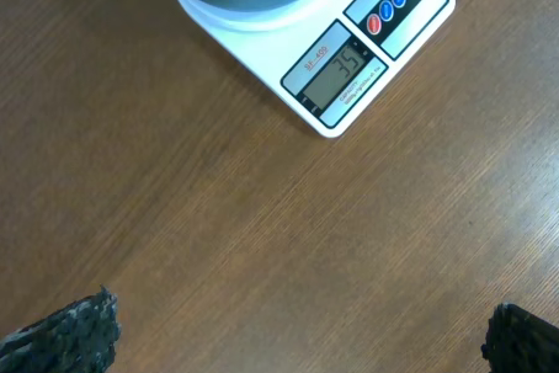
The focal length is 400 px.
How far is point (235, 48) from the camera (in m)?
0.31
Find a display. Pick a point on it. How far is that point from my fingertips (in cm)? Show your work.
Where the fingertips would meet: at (304, 322), depth ≈ 9.5 cm
Display: at (347, 63), depth ≈ 31.1 cm
Ahead = object depth - fingertip depth = 31.1 - 9.5 = 21.6 cm
Right of the fingertips ≈ 3.1 cm
Down from the fingertips ≈ -12.5 cm
Distance = √(ahead² + right² + down²) = √(21.6² + 3.1² + (-12.5)²) = 25.1 cm
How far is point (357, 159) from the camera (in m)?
0.32
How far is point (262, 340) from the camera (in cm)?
31.8
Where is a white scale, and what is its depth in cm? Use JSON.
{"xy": [328, 46], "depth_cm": 30.9}
